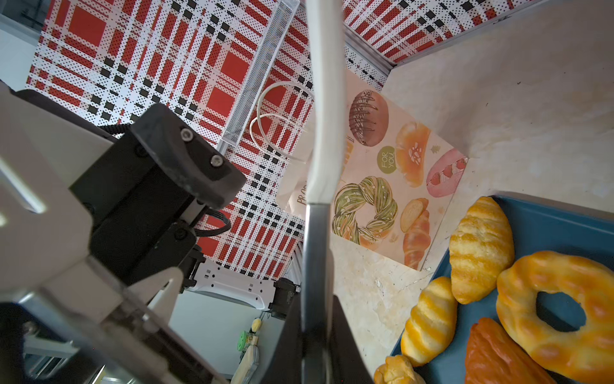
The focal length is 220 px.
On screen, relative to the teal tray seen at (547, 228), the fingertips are lower.
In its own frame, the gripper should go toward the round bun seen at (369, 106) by 8.9 cm to the right and 4.6 cm up.
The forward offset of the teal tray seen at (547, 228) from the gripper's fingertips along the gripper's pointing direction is 14.1 cm.
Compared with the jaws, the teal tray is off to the right.
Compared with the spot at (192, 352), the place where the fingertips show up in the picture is higher.
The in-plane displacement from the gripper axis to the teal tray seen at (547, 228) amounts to 28.1 cm to the right and 6.7 cm down.
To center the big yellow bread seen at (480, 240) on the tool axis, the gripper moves 21.6 cm to the right and 9.0 cm down.
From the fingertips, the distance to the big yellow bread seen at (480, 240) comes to 27.8 cm.
